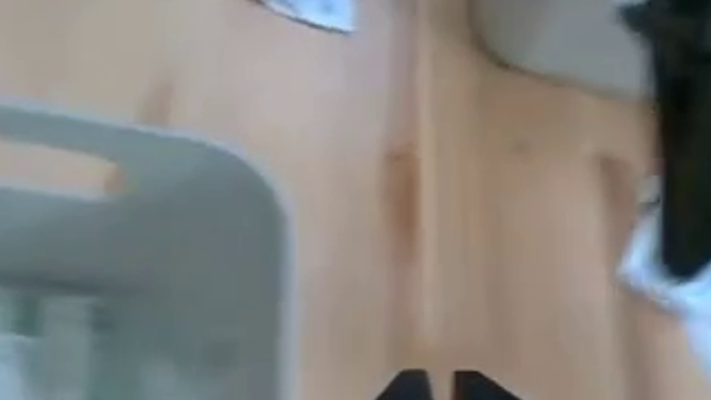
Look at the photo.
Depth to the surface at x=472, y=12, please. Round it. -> ~14in
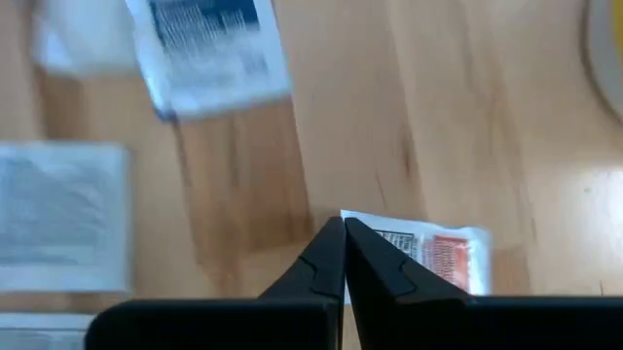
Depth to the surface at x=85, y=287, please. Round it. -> ~4in
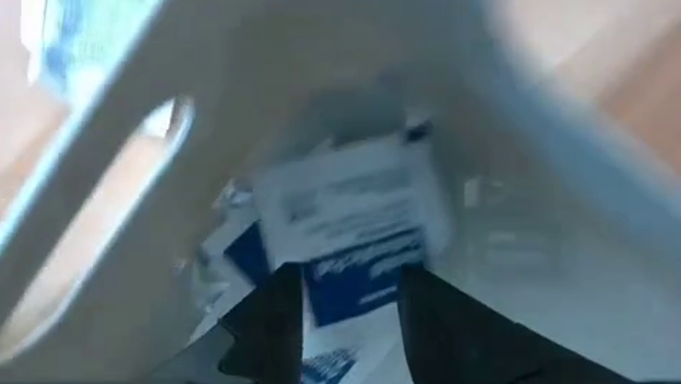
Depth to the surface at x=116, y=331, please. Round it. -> ~6in
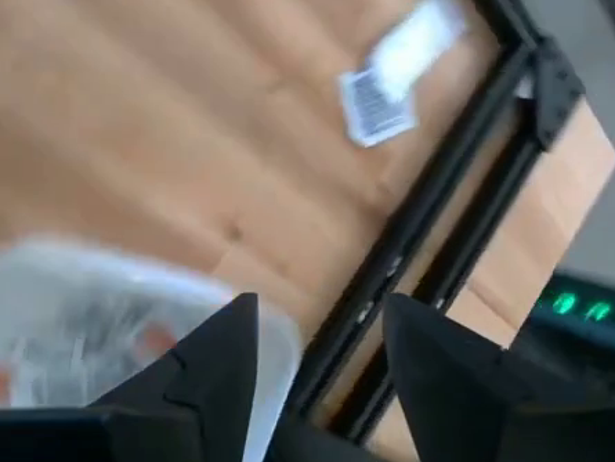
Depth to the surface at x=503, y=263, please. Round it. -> ~16in
